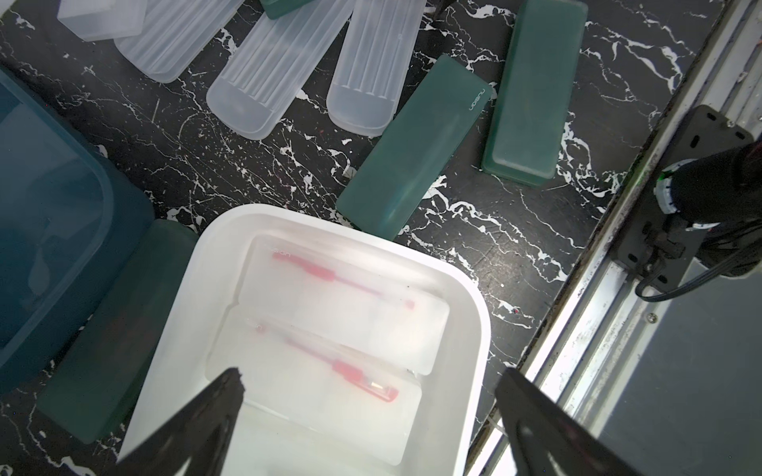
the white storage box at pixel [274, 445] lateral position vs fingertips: left by 9 centimeters
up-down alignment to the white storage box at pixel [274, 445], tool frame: down by 19 centimeters
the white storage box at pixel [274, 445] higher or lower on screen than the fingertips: lower
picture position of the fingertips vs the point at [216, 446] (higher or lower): higher
